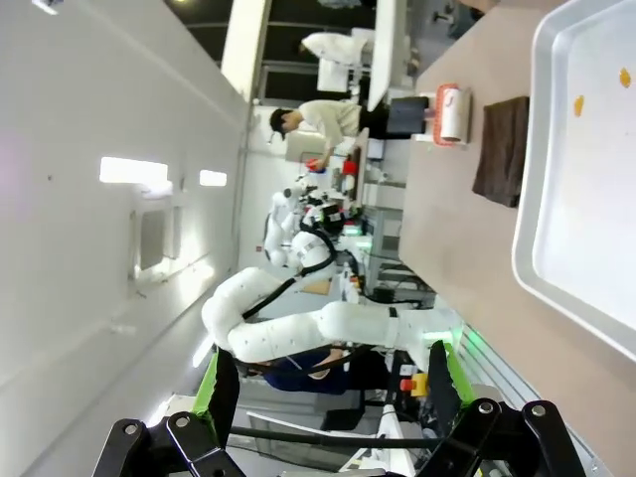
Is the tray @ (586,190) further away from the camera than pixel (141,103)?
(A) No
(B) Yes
A
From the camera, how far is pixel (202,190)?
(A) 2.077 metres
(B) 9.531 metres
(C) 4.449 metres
C
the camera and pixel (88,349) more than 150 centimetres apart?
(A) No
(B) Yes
B
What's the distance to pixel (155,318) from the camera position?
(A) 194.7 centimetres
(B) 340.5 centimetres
B
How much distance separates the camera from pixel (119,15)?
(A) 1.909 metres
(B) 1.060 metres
A
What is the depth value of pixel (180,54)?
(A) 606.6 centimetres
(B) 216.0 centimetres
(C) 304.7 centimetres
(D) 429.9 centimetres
C
